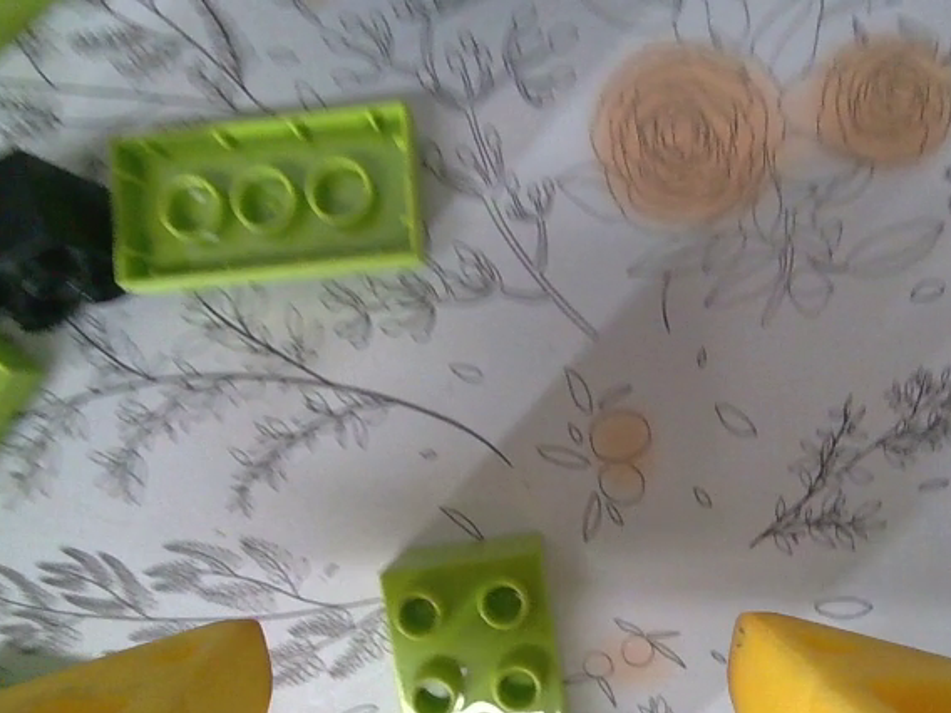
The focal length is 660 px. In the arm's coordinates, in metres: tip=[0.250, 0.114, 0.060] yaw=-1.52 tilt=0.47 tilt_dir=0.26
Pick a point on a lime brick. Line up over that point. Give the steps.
Lime brick: pixel (479, 688)
Where the gripper would land: (515, 594)
Error right in the picture ≈ -0.007 m
Error up in the picture ≈ -0.020 m
Picture right, in the arm's axes = (cos(yaw), sin(yaw)) = (cos(-1.52), sin(-1.52)) = (0.051, -0.999)
Picture up, in the arm's axes = (-sin(yaw), cos(yaw)) = (0.999, 0.051)
Move = error right * picture right + error up * picture up = -0.007 * (0.051, -0.999) + (-0.020) * (0.999, 0.051) = (-0.020, 0.006) m
Goal = tip + move = (0.250, 0.114) + (-0.020, 0.006) = (0.230, 0.120) m
Length of the move = sqrt((-0.020)^2 + 0.006^2) = 0.021 m
Lined up before moving (within 0.02 m)? 0.021 >= 0.02, so no
